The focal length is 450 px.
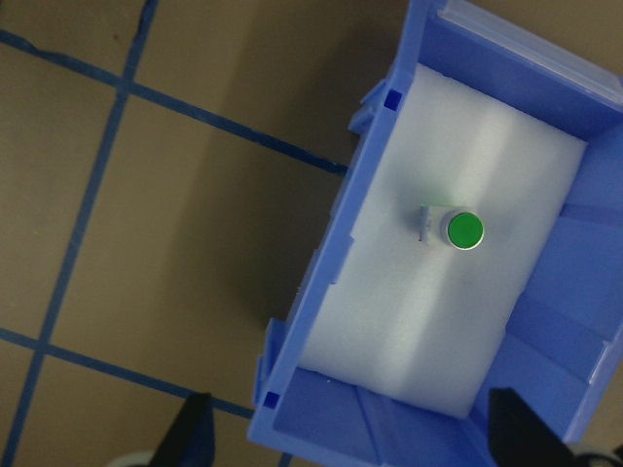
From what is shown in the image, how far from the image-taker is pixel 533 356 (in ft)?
1.225

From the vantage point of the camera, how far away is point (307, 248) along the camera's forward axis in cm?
40.3

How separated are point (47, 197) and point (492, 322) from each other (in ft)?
1.347

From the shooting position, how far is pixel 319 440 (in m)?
0.311

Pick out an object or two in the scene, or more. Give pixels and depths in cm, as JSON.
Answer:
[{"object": "button", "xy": [458, 231], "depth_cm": 34.5}, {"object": "blue bin", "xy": [331, 253], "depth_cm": 28.1}]

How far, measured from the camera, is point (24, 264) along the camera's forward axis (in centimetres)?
39.2

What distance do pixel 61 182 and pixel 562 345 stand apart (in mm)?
430

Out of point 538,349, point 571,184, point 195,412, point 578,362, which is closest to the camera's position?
point 195,412

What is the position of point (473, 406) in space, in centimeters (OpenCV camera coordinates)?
(14.9, 16.4, 42.4)

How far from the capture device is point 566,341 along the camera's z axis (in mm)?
346

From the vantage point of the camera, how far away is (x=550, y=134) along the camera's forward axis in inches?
15.48

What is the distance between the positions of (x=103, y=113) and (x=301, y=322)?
9.78 inches

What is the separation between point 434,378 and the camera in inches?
16.53

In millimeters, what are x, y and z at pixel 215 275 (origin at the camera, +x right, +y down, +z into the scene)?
(-89, 38, 402)

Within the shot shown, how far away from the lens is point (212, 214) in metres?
0.395

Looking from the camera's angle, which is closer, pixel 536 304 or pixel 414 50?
pixel 414 50

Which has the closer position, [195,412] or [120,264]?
[195,412]

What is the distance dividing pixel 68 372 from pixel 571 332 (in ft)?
1.407
